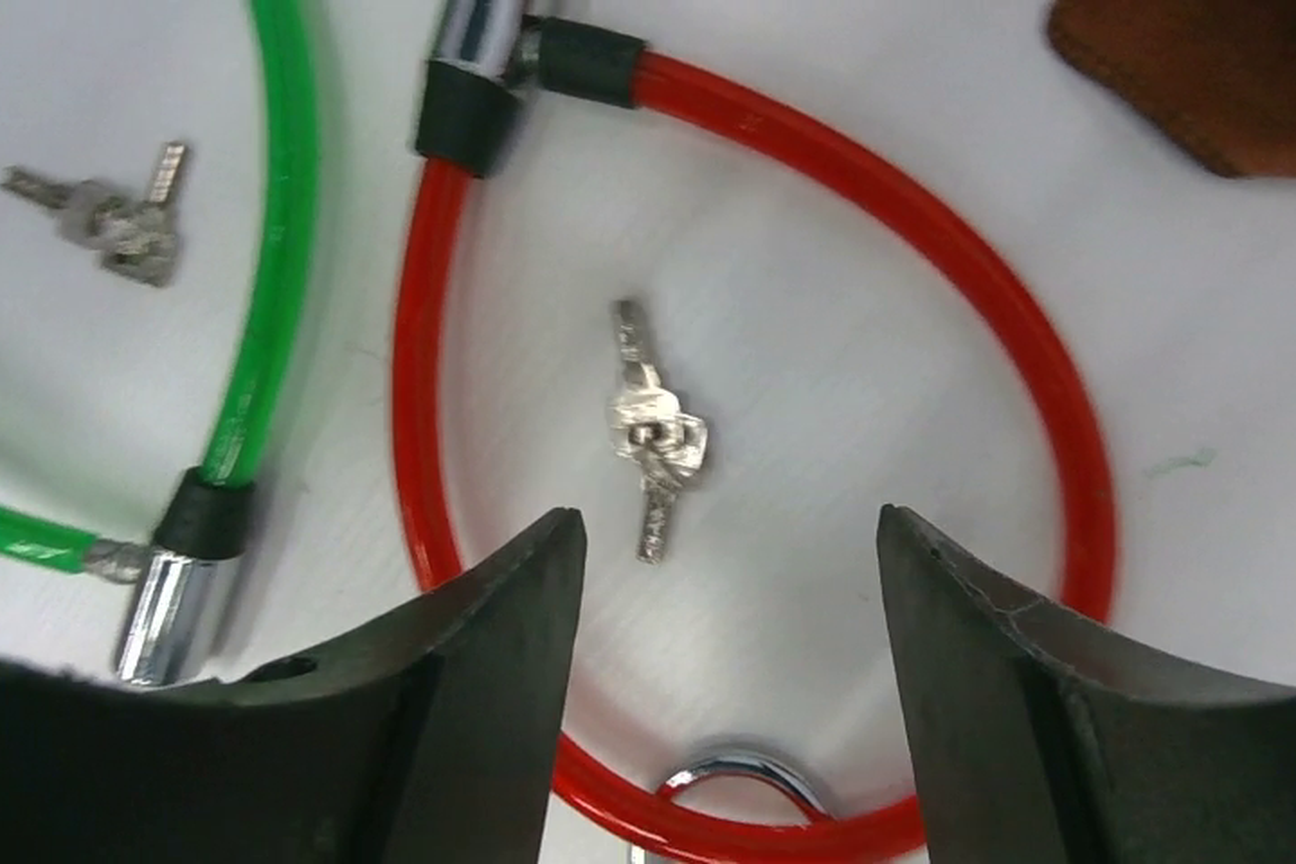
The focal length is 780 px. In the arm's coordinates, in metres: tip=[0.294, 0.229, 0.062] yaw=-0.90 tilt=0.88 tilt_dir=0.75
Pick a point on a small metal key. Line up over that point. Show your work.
Small metal key: at (656, 432)
Where the gripper would land: (753, 496)
Offset right in the picture: about -0.025 m
Offset up in the picture: about 0.016 m
Picture right, in the arm's axes = (cos(yaw), sin(yaw)) = (cos(-0.90), sin(-0.90)) = (0.622, -0.783)
Picture up, in the arm's axes = (-sin(yaw), cos(yaw)) = (0.783, 0.622)
Move = offset right * picture right + offset up * picture up = -0.025 * (0.622, -0.783) + 0.016 * (0.783, 0.622) = (-0.003, 0.030) m
New position = tip + move = (0.294, 0.229) + (-0.003, 0.030) = (0.291, 0.259) m
Distance to move = sqrt((-0.003)^2 + 0.030^2) = 0.030 m
Lined up before the move (within 0.02 m)? 0.030 >= 0.02, so no
